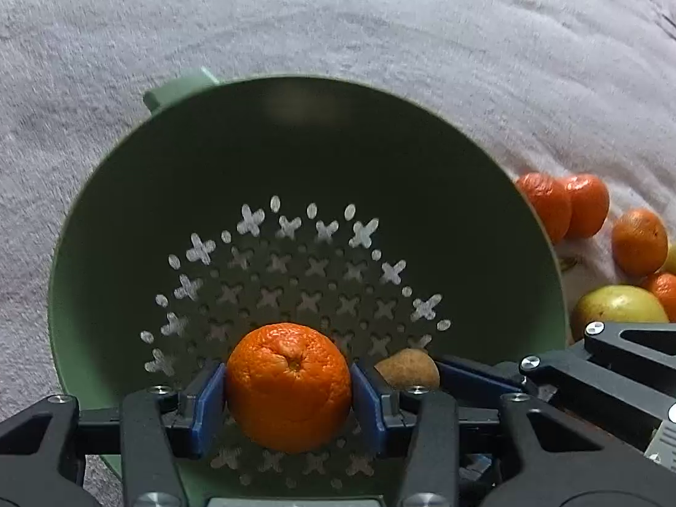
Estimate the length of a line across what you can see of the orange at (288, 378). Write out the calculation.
Actual size ≈ 4.1 cm
Opposite edges: (288, 323), (288, 452)
Apparent size = 452 − 323 = 129 px
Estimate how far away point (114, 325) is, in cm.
17.9
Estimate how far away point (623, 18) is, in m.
0.441
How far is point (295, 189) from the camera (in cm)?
24.2
